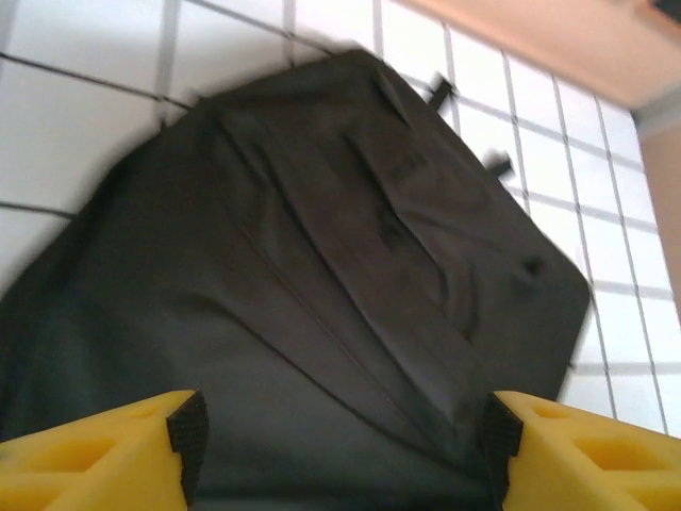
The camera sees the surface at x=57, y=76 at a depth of 28.3 cm.
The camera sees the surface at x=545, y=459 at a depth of 6.9 cm.
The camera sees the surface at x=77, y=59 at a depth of 29.1 cm.
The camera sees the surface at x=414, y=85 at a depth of 44.8 cm.
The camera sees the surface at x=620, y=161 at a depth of 62.6 cm.
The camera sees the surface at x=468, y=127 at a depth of 47.4 cm.
